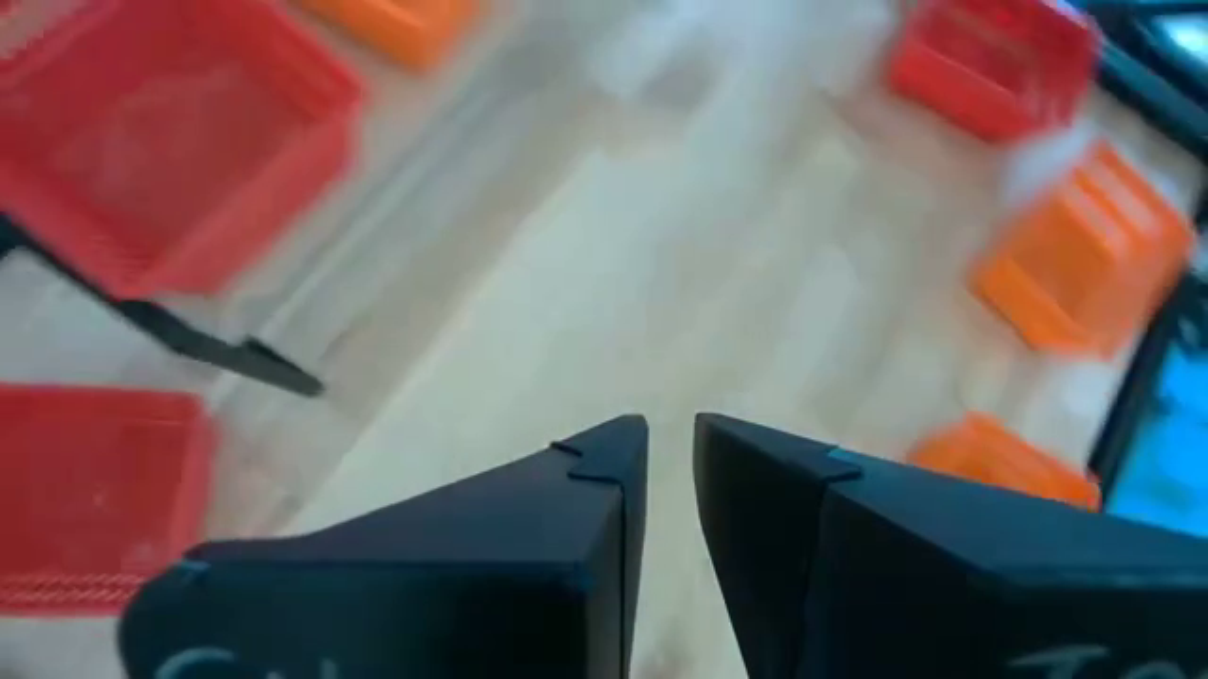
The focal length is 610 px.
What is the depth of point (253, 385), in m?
0.388
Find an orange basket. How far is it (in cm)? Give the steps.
Location: (1076, 276)
Opposite edges: (1021, 335), (1155, 191)
Size in the image = √((1155 - 1021)² + (335 - 191)²) = 197 px
Physical size ≈ 16.4 cm
Depth = focal length · physical size / size in the image = 610 · 16.4 / 197 = 50.8 cm
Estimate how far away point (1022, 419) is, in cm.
49.7
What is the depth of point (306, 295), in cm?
40.7
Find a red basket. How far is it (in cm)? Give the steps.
Location: (106, 449)
Opposite edges: (107, 389), (107, 613)
Size in the image = 613 - 389 = 224 px
Physical size ≈ 11.6 cm
Depth = focal length · physical size / size in the image = 610 · 11.6 / 224 = 31.6 cm
